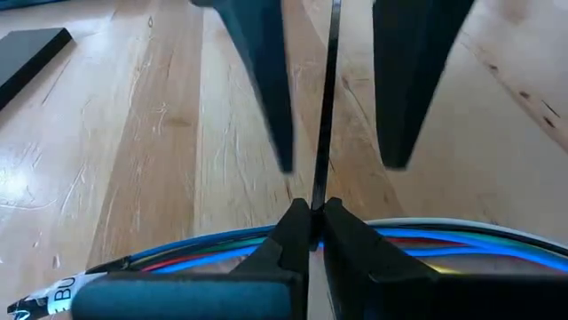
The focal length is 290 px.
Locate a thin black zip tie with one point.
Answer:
(324, 106)

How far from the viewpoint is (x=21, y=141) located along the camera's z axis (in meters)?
0.150

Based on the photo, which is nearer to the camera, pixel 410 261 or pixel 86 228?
pixel 410 261

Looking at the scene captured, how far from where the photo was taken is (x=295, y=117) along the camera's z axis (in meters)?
0.147

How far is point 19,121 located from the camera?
161mm

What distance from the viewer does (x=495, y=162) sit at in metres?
0.123

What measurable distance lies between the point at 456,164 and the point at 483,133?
0.94 inches

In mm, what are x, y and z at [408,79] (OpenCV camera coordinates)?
(41, -28, 96)

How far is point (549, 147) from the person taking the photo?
126 mm

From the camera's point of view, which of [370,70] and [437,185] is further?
[370,70]

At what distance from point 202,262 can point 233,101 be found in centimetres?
8.7

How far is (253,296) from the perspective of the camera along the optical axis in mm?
35

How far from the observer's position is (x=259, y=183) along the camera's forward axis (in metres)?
0.125

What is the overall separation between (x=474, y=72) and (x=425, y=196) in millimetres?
89

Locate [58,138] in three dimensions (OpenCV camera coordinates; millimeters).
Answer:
(-120, -13, 150)

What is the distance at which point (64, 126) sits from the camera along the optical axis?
155 millimetres

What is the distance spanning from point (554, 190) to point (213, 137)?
0.148m

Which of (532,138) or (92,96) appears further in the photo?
(92,96)
